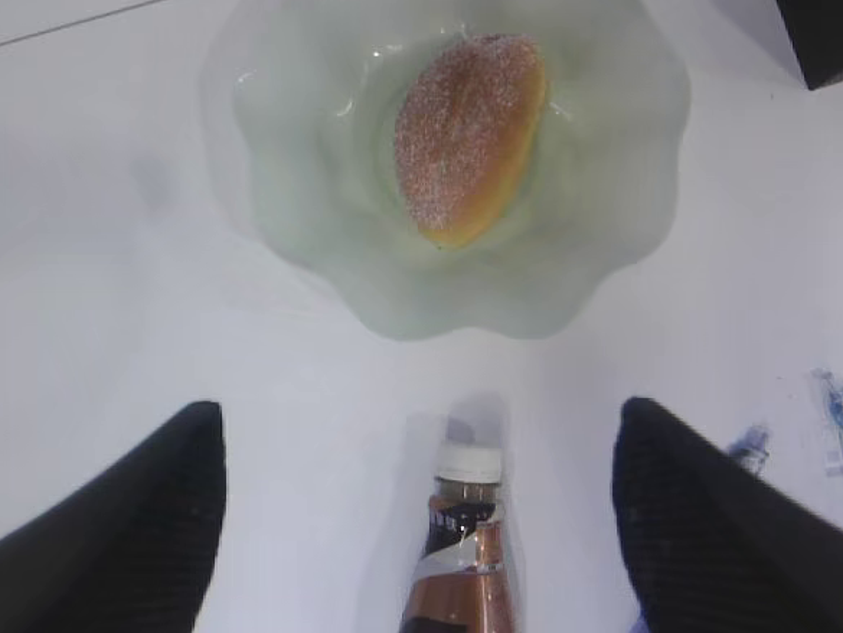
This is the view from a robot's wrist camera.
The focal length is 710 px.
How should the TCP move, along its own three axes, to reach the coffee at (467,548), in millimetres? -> Right 25 millimetres; down 170 millimetres; forward 161 millimetres.
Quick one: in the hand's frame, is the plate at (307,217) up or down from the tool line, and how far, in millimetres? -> Down 33 millimetres.
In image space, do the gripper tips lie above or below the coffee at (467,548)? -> Above.
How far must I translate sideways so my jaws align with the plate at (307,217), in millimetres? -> Left 54 millimetres.
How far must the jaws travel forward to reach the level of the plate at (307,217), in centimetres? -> Approx. 24.0 centimetres.
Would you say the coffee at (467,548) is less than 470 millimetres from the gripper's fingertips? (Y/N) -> Y.
